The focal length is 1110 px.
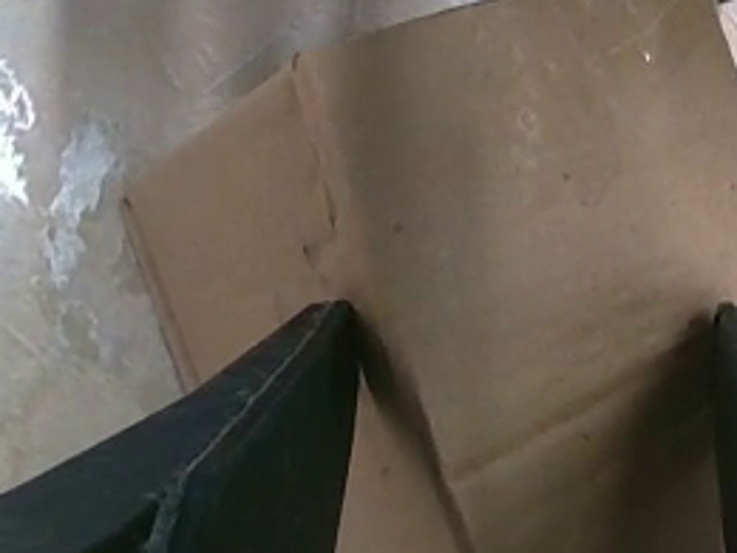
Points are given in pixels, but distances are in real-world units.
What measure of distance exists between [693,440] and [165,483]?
7.6 cm

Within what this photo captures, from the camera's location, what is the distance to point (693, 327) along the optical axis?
0.469 ft

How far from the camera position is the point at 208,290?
0.194 m

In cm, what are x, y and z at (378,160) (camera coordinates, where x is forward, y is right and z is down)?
(12.9, 0.1, -1.3)

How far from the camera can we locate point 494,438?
132 mm

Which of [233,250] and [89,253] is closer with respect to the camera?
[233,250]

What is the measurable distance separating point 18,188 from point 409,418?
0.121 metres

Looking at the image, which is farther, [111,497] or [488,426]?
[488,426]

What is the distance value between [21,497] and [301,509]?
38 millimetres

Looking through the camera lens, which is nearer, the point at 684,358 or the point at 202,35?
the point at 684,358

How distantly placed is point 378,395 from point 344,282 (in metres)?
0.015

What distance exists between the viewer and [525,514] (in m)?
0.133

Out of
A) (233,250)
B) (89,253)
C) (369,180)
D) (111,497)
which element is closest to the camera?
(111,497)

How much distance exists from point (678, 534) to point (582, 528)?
0.015m

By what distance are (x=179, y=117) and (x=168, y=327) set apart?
43 millimetres

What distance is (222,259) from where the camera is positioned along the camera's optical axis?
183 mm

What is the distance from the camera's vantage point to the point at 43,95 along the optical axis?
0.748 ft

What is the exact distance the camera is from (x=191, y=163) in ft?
0.602

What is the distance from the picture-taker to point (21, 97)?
22.7 centimetres

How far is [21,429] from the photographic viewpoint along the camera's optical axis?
225 millimetres

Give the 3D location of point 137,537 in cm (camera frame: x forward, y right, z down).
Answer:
(8.3, -1.5, 1.8)

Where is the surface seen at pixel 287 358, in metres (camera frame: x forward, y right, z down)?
(0.126, -0.008, 0.009)

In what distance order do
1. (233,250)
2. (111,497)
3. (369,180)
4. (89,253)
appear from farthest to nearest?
(89,253) → (233,250) → (369,180) → (111,497)
